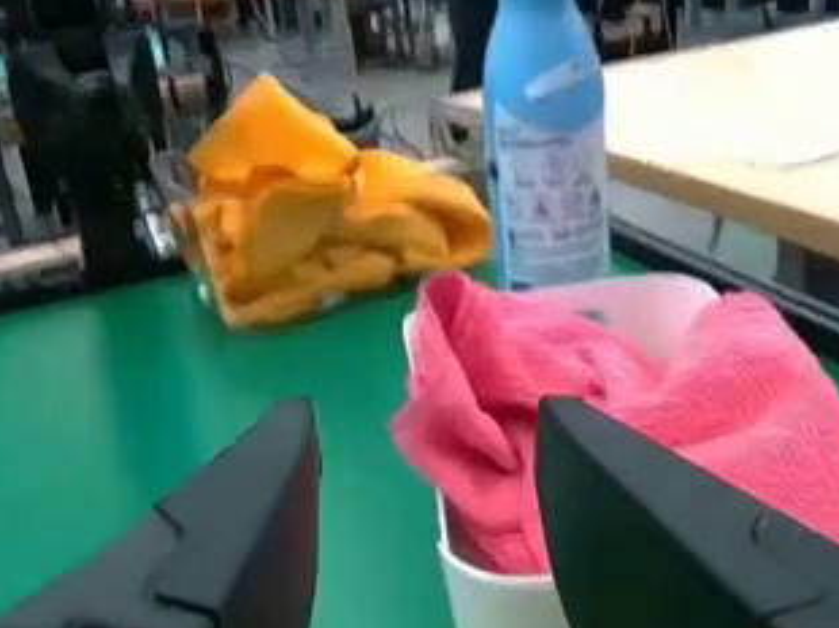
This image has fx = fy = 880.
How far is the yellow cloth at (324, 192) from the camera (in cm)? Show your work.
Actual span ≈ 14.2 cm
Edges: (296, 100), (355, 291)
Span in pixels = √((355 - 296)² + (291 - 100)²) = 200 px
Depth = focal length · actual span / span in pixels = 880 · 14.2 / 200 = 62.5 cm
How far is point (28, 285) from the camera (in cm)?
74.9
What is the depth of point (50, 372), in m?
0.615
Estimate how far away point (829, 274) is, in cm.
61.6
